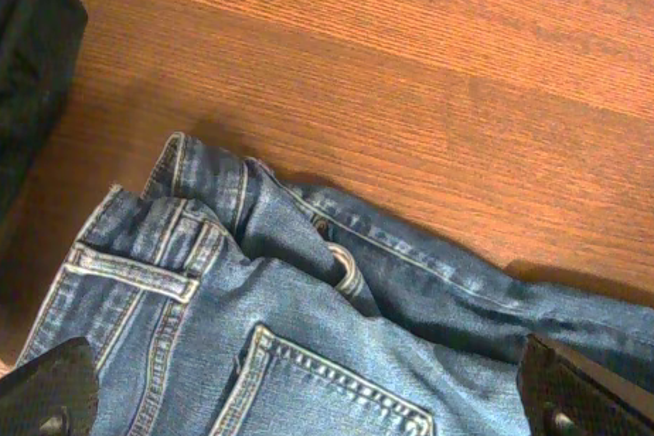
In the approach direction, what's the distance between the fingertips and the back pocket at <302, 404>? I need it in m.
0.109
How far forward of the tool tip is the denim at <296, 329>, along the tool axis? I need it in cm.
12.9
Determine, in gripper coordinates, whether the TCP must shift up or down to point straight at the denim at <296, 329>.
down
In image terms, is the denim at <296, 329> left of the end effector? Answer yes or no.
yes
